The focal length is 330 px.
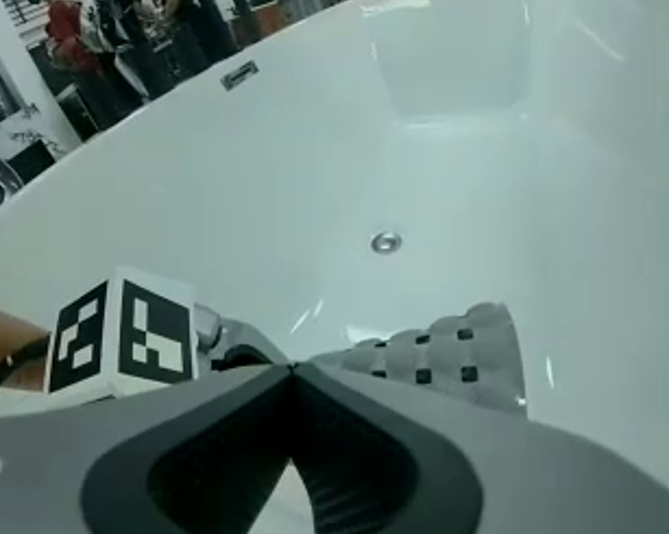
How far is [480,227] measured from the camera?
0.669 metres

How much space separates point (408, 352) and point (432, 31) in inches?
40.40

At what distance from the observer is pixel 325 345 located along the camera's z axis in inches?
23.70

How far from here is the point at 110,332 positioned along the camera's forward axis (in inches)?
5.33

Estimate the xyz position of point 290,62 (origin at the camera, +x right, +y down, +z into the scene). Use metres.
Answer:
(-0.091, -0.459, 0.643)

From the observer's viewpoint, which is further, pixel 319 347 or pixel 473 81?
pixel 473 81

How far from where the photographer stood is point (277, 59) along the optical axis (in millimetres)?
606

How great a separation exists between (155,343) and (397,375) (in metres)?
0.153

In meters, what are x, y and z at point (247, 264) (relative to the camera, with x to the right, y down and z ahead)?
(-0.156, -0.002, 0.580)

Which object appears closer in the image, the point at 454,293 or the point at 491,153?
the point at 454,293

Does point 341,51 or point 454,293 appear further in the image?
point 341,51

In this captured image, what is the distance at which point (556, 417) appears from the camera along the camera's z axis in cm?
39.6

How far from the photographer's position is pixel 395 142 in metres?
0.990

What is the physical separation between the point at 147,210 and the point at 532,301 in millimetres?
618

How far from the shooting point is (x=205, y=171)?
0.490m

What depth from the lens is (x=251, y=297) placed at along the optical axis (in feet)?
1.946

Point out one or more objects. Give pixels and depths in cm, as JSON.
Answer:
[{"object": "bath mat", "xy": [445, 356], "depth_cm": 21.7}]

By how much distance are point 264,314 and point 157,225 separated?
26.7 cm
